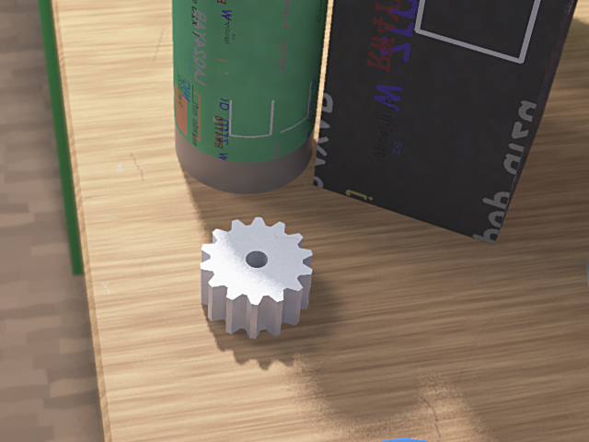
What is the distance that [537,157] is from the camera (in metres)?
0.404

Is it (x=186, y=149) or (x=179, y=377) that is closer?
(x=179, y=377)

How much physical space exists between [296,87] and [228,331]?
78mm

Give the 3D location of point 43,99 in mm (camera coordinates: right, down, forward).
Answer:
(-293, -142, 1331)

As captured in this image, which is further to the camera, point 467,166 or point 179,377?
point 467,166

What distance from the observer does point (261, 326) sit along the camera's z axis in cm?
34.4

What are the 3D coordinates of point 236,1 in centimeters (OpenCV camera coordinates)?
(-1.7, -6.2, 32.4)

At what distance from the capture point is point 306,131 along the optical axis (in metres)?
0.376

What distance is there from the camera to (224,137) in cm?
36.4

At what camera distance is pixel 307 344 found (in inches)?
13.48

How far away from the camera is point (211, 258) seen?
1.118 feet

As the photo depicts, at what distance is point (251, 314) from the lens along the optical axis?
0.334m

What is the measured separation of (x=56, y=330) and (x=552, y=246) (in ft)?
2.653

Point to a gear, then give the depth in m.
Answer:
(255,277), 0.337 m

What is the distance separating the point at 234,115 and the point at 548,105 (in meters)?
0.131

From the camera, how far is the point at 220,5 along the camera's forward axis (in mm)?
326

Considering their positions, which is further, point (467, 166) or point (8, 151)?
point (8, 151)

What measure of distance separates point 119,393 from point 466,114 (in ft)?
0.429
